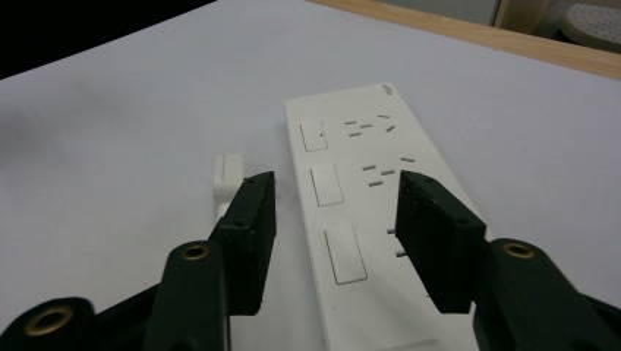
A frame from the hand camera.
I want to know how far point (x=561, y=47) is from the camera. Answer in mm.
335 millimeters

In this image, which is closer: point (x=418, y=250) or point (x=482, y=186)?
Point (x=418, y=250)

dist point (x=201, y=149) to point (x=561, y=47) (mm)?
380 millimeters

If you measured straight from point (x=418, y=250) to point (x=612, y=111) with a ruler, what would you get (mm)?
246 millimeters

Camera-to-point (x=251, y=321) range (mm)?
154 millimeters

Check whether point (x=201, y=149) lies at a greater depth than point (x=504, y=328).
Yes

